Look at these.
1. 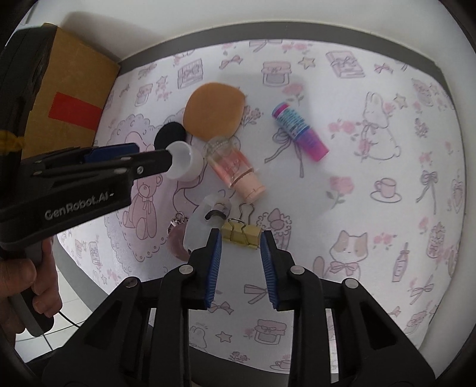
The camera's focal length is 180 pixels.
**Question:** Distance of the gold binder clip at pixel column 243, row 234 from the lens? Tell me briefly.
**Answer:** Maybe 143 mm.

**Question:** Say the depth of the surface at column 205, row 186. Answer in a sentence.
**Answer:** Its depth is about 169 mm.

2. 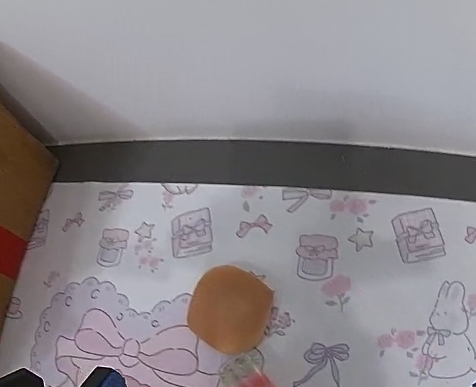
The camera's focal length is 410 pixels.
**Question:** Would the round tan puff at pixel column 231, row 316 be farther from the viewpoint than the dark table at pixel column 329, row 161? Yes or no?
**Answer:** No

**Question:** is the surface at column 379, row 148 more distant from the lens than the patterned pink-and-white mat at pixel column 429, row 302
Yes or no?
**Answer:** Yes

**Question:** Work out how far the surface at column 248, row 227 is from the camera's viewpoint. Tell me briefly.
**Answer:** 325 mm from the camera.

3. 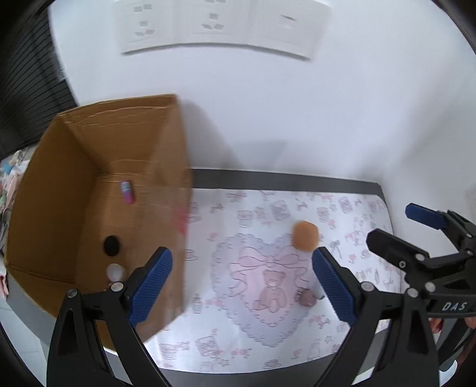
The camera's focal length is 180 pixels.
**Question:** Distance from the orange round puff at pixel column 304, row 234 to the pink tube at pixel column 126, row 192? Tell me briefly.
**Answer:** About 368 mm apart.

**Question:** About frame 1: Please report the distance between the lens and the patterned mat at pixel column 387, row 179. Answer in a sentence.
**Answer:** That's 122 mm.

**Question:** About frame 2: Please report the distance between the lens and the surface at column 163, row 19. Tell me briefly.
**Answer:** Close to 261 mm.

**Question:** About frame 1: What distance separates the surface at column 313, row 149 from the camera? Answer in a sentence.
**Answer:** The surface at column 313, row 149 sits about 132 mm away.

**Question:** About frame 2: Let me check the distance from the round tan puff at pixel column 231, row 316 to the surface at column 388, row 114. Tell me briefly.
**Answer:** roughly 189 mm

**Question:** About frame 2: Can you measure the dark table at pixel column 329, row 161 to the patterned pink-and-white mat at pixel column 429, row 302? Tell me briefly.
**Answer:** Around 140 mm, point to point.

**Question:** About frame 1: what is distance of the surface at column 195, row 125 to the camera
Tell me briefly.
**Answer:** Maybe 163 mm.

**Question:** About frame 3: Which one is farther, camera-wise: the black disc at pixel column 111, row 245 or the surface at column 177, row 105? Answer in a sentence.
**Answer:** I think the black disc at pixel column 111, row 245.

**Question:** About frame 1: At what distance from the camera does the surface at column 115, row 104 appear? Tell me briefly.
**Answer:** Roughly 230 mm from the viewpoint.

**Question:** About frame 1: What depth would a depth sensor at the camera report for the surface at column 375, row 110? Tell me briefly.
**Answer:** 127 mm.

